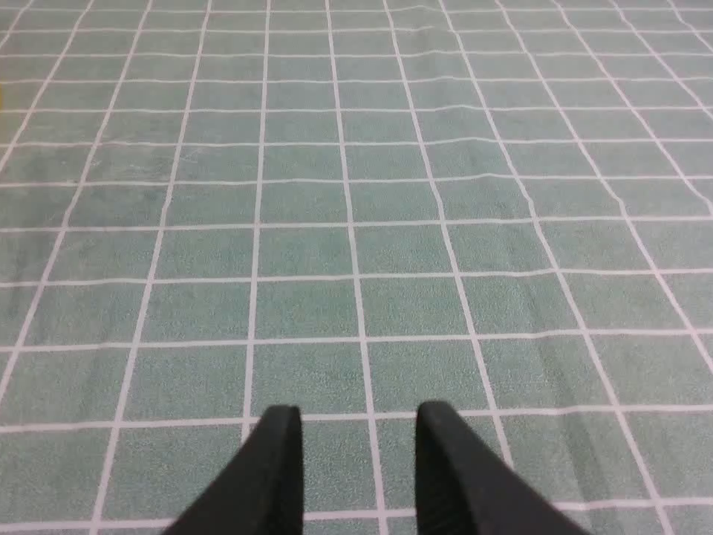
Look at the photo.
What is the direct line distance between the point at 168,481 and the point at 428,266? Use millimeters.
approximately 158 mm

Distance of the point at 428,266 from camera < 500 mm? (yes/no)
yes

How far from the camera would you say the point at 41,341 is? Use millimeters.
approximately 283 mm

